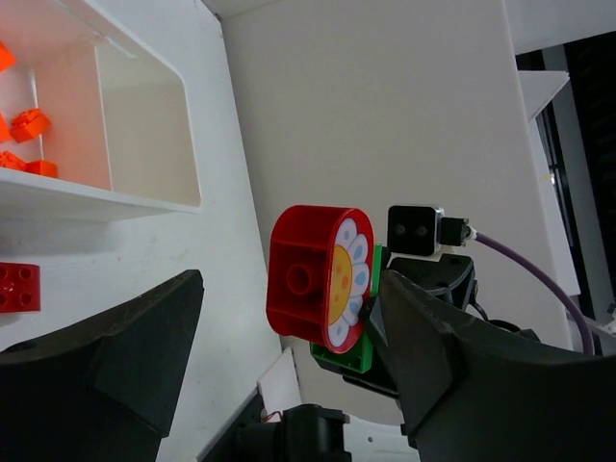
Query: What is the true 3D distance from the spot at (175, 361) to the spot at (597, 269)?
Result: Around 3643 mm, point to point.
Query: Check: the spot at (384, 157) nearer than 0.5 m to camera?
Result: No.
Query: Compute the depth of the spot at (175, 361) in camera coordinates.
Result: 119 mm, roughly.
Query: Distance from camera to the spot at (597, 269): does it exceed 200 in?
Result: No.
